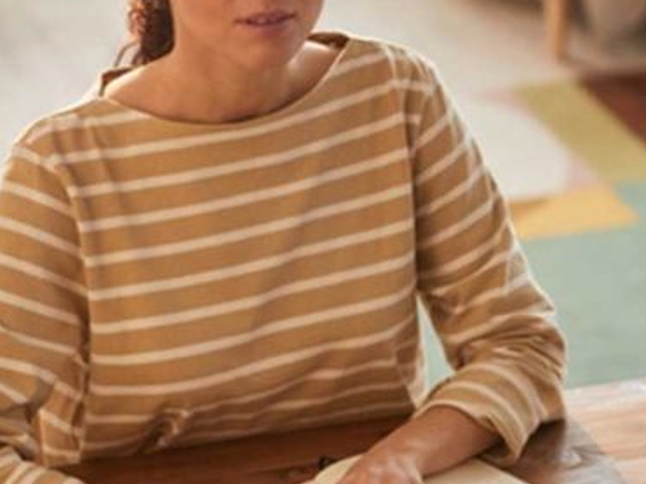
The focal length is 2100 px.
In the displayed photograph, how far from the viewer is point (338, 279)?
164 cm

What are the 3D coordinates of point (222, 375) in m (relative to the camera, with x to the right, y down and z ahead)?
(-0.08, 0.10, 1.63)

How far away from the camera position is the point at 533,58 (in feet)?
13.6

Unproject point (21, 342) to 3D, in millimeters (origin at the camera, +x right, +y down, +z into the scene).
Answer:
(-221, 73, 1548)

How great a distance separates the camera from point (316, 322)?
5.39 ft

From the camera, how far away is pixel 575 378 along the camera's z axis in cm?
300

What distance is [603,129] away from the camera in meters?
3.81

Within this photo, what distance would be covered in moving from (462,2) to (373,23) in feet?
0.74

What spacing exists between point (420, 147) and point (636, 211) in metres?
1.90

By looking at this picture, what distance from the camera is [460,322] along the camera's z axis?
66.8 inches

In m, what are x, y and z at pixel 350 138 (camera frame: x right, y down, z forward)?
(0.02, -0.08, 1.64)

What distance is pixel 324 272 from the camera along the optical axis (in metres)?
1.64

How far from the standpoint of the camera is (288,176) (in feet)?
5.32

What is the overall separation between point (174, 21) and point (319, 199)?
187 millimetres

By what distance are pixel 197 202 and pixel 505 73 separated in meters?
2.55

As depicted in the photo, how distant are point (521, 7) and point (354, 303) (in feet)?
9.44

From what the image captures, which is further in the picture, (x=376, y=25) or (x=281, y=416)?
(x=376, y=25)

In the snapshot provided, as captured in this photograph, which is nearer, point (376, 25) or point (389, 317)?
point (389, 317)

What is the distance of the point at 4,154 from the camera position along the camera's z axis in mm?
3775

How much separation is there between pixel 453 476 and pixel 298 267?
0.68 ft

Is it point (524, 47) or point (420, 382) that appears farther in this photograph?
point (524, 47)
